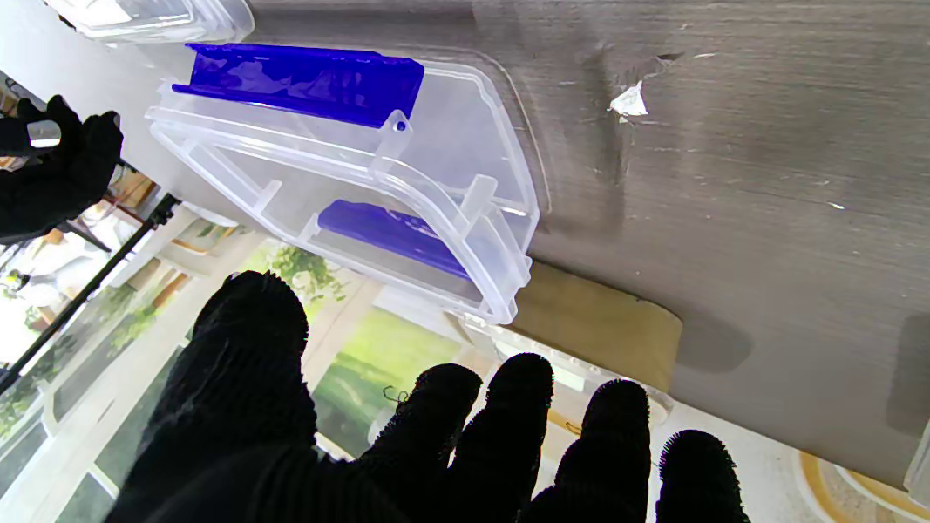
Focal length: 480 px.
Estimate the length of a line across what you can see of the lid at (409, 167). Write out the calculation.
True size ≈ 19.4 cm
Edges: (190, 79), (537, 219)
Apparent size = √((537 − 190)² + (219 − 79)²) = 374 px
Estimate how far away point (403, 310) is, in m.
0.639
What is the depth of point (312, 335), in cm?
68.4
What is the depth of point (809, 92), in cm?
13.2
